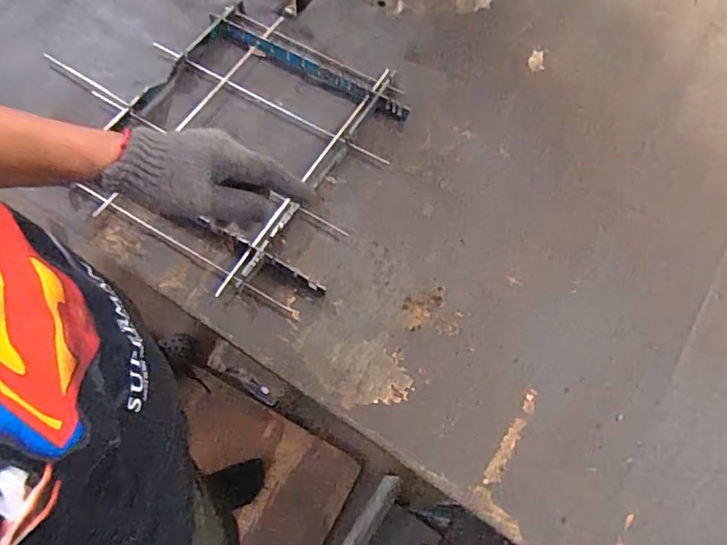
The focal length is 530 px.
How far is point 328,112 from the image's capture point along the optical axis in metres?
0.70

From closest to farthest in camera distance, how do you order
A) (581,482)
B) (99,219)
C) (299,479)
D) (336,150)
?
(581,482) < (99,219) < (336,150) < (299,479)

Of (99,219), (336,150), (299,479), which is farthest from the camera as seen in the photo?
(299,479)

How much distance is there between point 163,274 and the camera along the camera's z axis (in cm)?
59.3

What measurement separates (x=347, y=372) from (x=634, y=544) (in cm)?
32.0

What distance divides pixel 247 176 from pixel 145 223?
222 millimetres

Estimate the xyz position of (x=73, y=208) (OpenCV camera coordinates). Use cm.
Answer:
(-34.8, -7.6, 61.6)

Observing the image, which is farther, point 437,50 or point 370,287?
point 437,50

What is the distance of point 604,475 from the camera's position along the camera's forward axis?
0.55 metres

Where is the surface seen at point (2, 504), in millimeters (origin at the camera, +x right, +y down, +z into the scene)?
(-169, 108, 236)

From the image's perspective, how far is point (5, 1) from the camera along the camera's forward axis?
28.65 inches

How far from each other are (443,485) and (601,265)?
32.4 centimetres

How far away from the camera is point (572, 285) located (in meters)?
0.64

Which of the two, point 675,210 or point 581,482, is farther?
point 675,210

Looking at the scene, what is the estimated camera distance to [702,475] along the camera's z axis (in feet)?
1.83

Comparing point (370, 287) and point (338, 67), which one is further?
point (338, 67)

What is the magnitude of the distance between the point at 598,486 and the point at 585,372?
0.12 m

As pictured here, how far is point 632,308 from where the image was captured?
62.7 cm

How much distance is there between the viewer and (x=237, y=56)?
732 mm

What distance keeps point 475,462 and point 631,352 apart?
219mm

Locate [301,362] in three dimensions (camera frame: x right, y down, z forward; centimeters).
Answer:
(-6.7, 9.7, 56.4)

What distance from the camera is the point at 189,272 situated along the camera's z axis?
598 millimetres

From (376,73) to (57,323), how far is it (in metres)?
0.55
